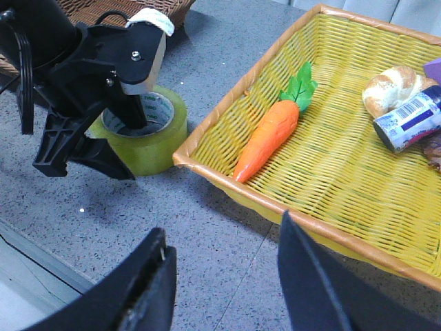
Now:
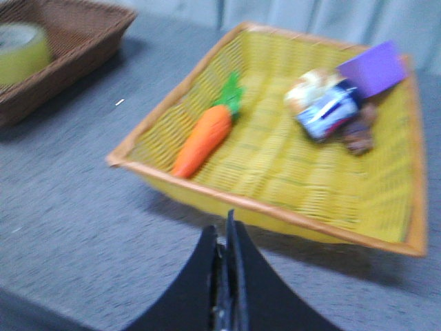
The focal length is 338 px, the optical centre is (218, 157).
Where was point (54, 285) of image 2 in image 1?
hidden
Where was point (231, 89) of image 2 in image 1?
[302, 82]
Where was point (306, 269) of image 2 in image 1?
hidden
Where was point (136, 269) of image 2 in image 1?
[193, 269]
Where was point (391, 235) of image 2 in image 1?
out of view
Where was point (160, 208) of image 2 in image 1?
[220, 205]
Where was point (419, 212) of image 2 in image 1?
out of view
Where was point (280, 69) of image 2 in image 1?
[356, 59]
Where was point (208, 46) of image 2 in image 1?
[276, 25]
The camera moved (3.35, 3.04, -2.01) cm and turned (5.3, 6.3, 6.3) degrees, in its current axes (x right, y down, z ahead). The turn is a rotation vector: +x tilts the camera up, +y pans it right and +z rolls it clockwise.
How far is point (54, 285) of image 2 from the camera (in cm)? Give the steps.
Same point in image 1: hidden, so can't triangulate
Depth by eye ≈ 30.4 cm
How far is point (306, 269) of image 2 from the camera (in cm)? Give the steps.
Same point in image 1: hidden, so can't triangulate
Depth by eye ≈ 32.8 cm
